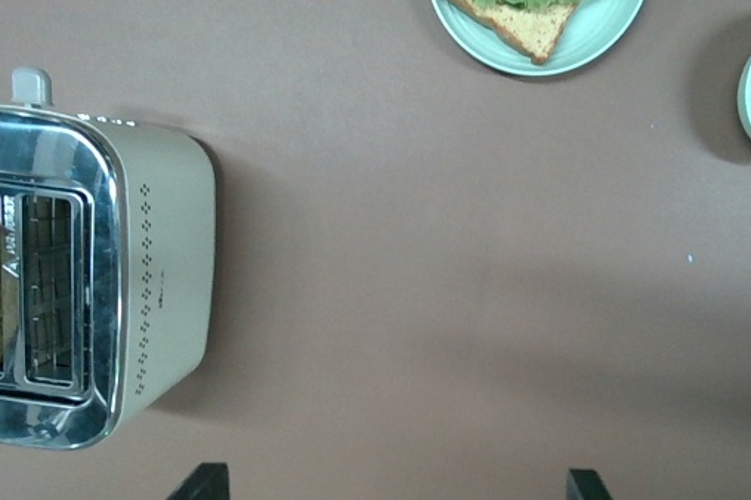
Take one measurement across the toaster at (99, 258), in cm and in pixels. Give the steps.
True span ≈ 17.3 cm
Opposite edges: (0, 258), (213, 258)
Span in the image = 213 − 0 = 213 px
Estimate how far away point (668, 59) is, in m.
0.530
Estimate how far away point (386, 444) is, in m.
0.613
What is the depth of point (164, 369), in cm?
49.6
